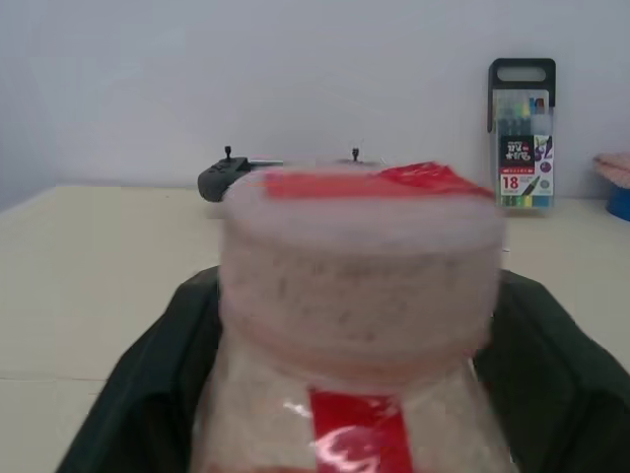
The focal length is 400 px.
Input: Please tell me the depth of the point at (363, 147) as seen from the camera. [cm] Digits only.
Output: 55.4
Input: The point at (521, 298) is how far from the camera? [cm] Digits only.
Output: 7.1
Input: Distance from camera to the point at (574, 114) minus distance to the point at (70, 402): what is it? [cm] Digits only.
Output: 30.3
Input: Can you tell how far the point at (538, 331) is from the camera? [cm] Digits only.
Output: 6.5
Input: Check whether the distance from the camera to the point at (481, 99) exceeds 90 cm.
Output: No.
